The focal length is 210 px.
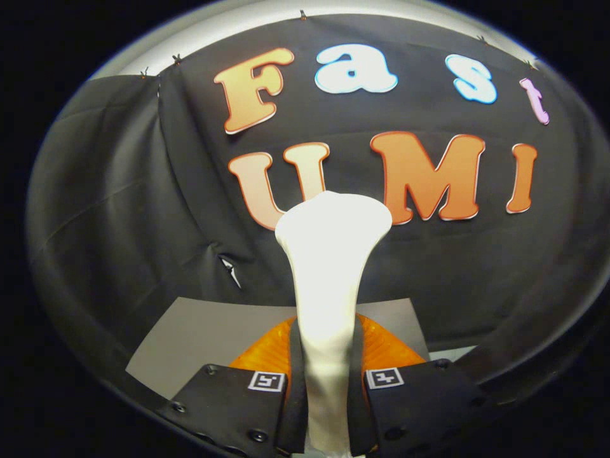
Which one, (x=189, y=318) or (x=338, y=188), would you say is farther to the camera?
(x=338, y=188)

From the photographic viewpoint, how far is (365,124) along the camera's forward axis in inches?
19.50

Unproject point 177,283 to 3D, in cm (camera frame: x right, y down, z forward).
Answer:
(-54.0, 25.5, 70.4)

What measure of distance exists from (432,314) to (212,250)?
3.427 feet

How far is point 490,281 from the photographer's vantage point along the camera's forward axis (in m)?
0.57

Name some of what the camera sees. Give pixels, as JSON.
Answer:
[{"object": "flat grey sheet", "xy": [192, 337]}, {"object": "black cloth wall", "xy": [122, 210]}, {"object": "garment steamer", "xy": [328, 280]}]

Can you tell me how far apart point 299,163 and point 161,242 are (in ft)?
2.02

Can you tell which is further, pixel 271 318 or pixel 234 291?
pixel 234 291

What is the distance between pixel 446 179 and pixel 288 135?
0.51 m

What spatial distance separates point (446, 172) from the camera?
48.1 cm

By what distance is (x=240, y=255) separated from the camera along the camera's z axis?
0.85 m

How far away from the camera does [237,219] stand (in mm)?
787

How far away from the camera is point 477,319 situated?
2.164ft

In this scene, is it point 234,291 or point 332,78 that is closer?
point 332,78

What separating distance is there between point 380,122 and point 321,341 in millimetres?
602

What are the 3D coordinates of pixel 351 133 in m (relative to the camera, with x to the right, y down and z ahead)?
(0.129, -0.317, 0.522)

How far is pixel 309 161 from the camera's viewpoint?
597 mm

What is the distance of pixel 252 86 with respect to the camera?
0.49 meters
